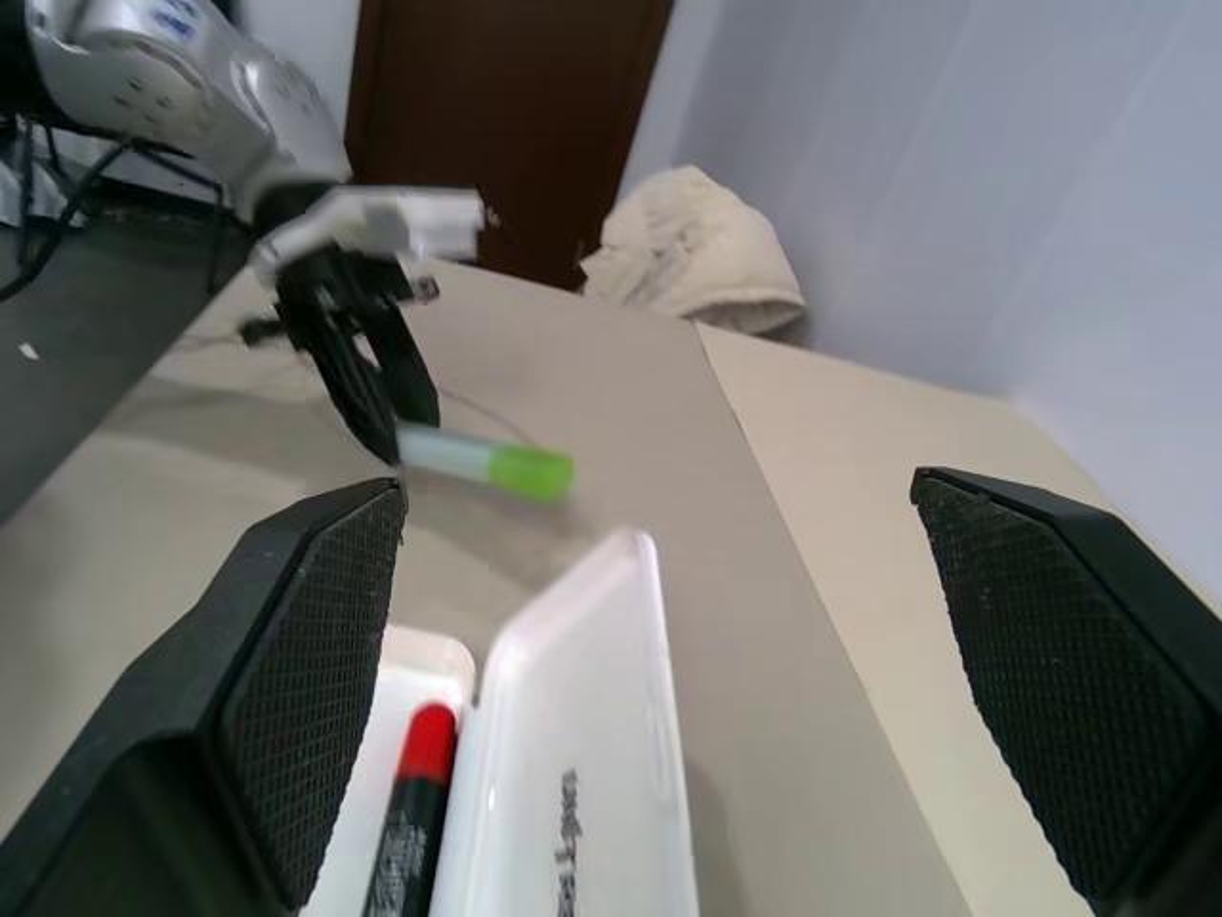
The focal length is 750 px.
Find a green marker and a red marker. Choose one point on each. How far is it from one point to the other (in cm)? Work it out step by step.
Green marker: pixel (527, 472), depth ~ 36.4 cm
Red marker: pixel (401, 889), depth ~ 21.0 cm
Difference across the image ~ 11.6 cm
Depth difference = 36.4 - 21.0 = 15.4 cm
Total distance = sqrt(difference across the image**2 + depth difference**2) = sqrt(11.6**2 + 15.4**2) = 19.3 cm
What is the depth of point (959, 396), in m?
0.791
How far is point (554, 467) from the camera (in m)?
0.366
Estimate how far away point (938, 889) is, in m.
0.281
